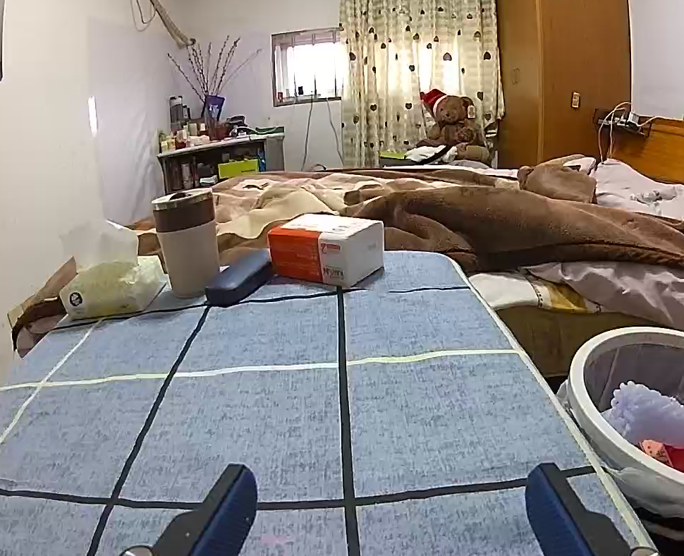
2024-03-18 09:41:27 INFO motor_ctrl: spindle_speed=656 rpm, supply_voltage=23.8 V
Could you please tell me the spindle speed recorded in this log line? 656 rpm
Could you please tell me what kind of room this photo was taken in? It looks like a bedroom, with a bed, a wardrobe and a curtained window.
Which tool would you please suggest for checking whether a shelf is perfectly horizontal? A spirit level
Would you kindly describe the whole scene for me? In the foreground is a table with a blue checked cover, holding a tumbler, a pack of tissues, a dark blue case and a red-and-white box. Behind it is a bed with rumpled brown and beige blankets, and a lined bin stands to the right. At the back there are a cluttered shelf unit, a patterned curtain and a teddy bear in a red Santa-style hat.
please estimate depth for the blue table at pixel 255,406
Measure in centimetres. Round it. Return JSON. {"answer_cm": 32}
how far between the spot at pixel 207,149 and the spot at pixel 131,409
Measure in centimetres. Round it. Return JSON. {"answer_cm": 250}
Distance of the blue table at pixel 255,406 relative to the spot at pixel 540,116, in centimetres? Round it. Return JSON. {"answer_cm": 214}
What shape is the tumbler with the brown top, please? It is roughly cylindrical, narrowing a little towards its base.
